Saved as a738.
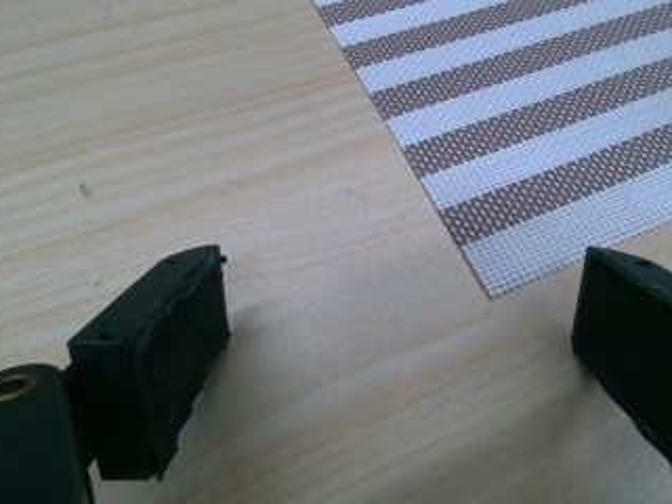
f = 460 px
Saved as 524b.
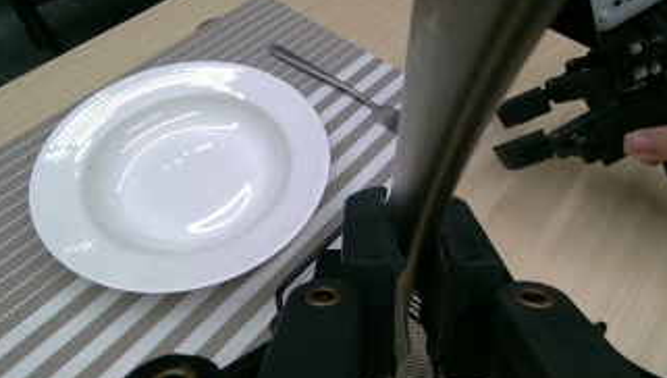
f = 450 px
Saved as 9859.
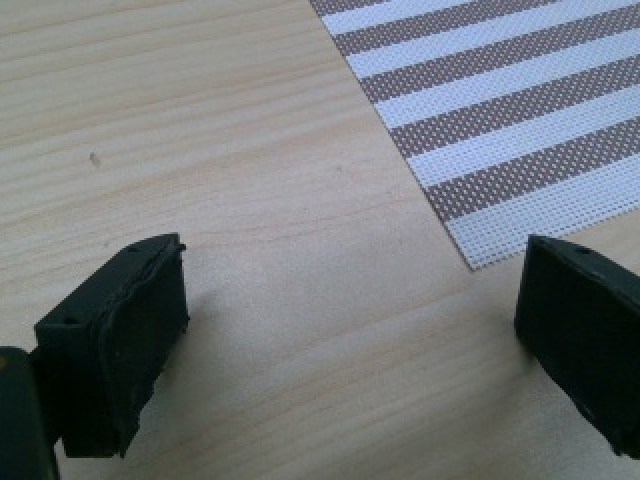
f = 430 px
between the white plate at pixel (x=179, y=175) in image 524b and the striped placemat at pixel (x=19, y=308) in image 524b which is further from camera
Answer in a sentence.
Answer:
Of the white plate at pixel (x=179, y=175) in image 524b and the striped placemat at pixel (x=19, y=308) in image 524b, the more distant from the viewpoint is the white plate.
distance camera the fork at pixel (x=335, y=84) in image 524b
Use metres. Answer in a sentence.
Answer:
The z-distance from the camera to the fork at pixel (x=335, y=84) in image 524b is 0.430 m.
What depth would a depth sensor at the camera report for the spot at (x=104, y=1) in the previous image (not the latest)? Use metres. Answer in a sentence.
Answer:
The scene depth at the spot at (x=104, y=1) in the previous image (not the latest) is 1.506 m.
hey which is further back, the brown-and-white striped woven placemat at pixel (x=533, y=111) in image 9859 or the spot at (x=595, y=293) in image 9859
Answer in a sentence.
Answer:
From the camera's viewpoint, the farther of the brown-and-white striped woven placemat at pixel (x=533, y=111) in image 9859 and the spot at (x=595, y=293) in image 9859 is the brown-and-white striped woven placemat at pixel (x=533, y=111) in image 9859.
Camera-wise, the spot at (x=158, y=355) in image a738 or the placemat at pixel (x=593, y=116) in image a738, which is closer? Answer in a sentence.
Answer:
Comparing the spot at (x=158, y=355) in image a738 with the placemat at pixel (x=593, y=116) in image a738, the nearer to the camera is the spot at (x=158, y=355) in image a738.
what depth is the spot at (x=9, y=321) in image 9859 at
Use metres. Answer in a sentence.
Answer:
The camera is separated from the spot at (x=9, y=321) in image 9859 by 0.100 m.
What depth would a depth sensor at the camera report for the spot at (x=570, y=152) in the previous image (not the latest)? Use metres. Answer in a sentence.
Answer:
The range from the camera to the spot at (x=570, y=152) in the previous image (not the latest) is 0.304 m.
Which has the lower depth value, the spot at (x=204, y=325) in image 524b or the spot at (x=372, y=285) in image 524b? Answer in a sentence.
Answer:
Between the spot at (x=204, y=325) in image 524b and the spot at (x=372, y=285) in image 524b, the lens is nearest to the spot at (x=372, y=285) in image 524b.
